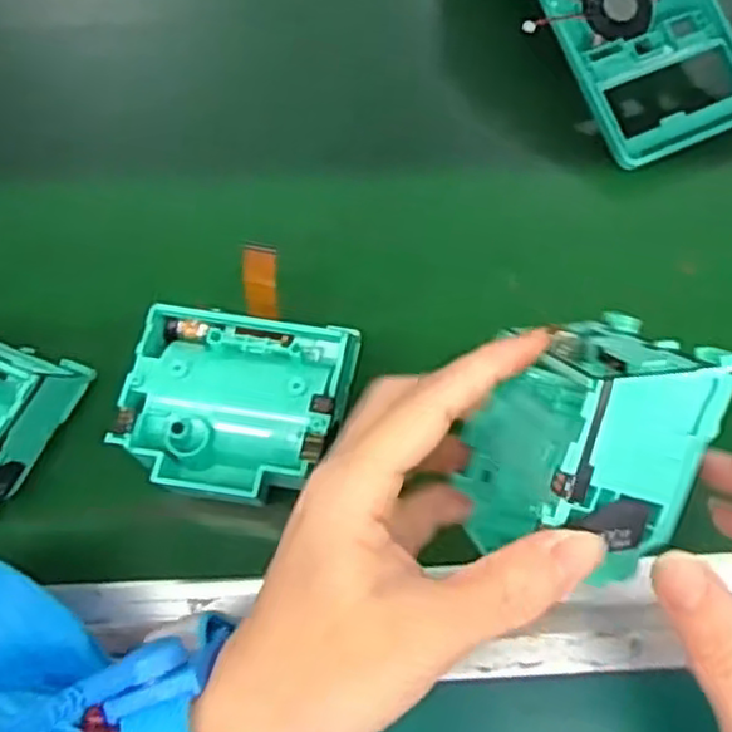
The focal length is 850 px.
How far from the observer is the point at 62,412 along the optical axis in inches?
13.50

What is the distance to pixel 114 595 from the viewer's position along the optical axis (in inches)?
13.06

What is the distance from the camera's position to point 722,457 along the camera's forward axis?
26.0 cm

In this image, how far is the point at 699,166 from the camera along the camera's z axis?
37.9cm

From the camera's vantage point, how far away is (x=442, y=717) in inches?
18.89

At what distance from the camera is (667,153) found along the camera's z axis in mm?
377

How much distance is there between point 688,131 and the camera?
374 mm

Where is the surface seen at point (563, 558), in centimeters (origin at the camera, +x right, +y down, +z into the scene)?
(5.0, 4.7, 21.3)

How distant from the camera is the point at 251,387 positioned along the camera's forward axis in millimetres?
311

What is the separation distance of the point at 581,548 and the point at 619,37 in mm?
275

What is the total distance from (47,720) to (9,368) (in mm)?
148

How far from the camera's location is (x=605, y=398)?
0.703 feet

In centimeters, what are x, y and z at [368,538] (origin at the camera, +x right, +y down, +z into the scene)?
(0.2, 4.4, 23.3)

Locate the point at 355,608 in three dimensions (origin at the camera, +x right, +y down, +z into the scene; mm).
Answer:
(-1, 60, 225)

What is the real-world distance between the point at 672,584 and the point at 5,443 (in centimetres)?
22.9
